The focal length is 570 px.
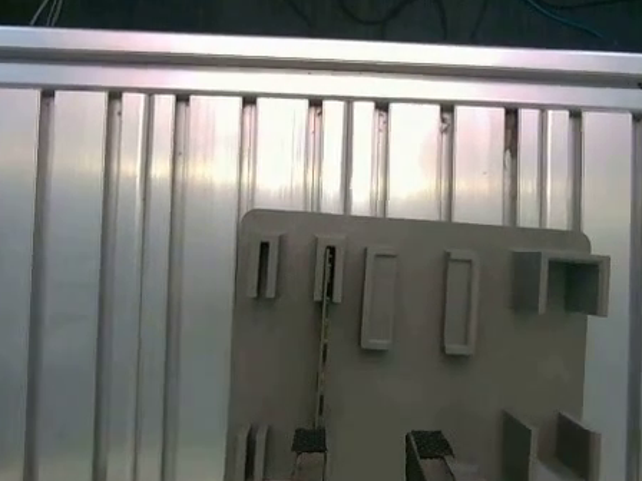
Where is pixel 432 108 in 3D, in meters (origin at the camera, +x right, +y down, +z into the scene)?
(0.067, -0.080, 0.342)

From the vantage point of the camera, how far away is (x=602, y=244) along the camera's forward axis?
34.1 cm

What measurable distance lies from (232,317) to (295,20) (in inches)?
37.63

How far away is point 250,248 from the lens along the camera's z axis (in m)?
0.309

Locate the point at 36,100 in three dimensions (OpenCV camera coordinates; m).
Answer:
(-0.169, -0.083, 0.337)

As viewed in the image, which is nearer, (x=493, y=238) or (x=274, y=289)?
(x=274, y=289)

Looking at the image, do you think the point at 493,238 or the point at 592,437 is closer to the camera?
the point at 592,437

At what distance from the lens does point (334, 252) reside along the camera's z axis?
314 mm

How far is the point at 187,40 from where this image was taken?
0.338 m

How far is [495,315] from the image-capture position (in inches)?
13.01

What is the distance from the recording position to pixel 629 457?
0.341 m

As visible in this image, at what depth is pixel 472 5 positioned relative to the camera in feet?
3.819

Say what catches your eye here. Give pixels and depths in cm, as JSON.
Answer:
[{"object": "grey holder plate", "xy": [475, 411], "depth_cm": 32.9}]

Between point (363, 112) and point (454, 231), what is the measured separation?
3.52 inches

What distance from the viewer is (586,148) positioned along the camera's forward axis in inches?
13.48

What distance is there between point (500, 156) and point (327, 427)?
0.624ft

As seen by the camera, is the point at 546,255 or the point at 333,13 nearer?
the point at 546,255

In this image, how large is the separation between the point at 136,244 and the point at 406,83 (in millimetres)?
187
